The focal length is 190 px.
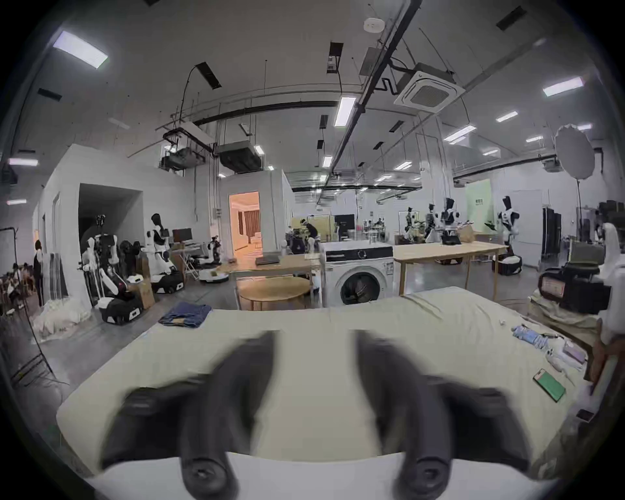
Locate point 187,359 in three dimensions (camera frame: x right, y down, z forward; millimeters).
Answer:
(-488, 420, 529)

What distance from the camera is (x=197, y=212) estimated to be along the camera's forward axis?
5.021 meters

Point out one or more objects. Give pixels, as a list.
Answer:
- green phone (549, 384)

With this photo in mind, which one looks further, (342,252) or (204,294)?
(204,294)

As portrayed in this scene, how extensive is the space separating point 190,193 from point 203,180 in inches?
23.99

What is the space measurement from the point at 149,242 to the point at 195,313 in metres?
2.898

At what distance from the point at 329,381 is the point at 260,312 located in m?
0.634

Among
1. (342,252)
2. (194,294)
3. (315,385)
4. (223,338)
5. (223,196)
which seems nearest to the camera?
(315,385)

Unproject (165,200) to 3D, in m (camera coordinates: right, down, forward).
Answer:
(-4.014, -1.376, 3.896)

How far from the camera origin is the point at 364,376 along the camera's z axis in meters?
0.485

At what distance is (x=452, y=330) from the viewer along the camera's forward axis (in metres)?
0.612

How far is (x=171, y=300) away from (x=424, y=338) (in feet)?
11.103

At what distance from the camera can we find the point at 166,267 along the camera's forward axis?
109.52 inches

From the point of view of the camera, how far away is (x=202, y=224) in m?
5.084

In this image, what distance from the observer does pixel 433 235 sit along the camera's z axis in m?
4.502

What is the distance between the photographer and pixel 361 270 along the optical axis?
1445mm

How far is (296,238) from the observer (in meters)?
2.808

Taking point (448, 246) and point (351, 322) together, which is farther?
point (448, 246)
